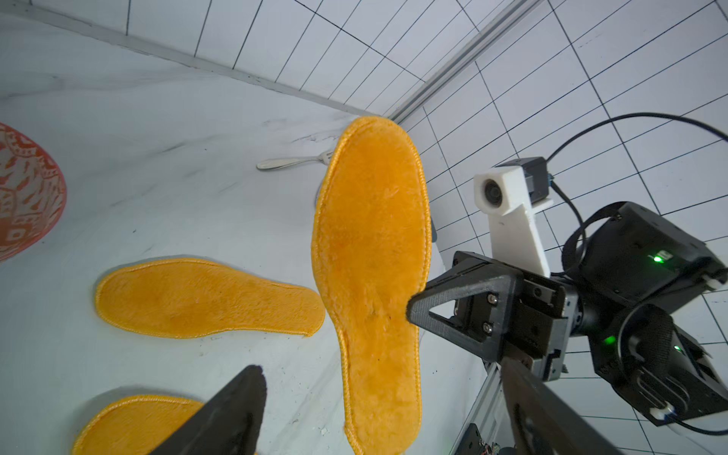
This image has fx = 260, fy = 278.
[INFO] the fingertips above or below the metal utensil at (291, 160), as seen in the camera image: below
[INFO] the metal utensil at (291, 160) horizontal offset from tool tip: 5.8 in left
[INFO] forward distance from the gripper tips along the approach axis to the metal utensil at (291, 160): 15.1 in
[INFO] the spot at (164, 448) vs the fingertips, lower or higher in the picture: lower
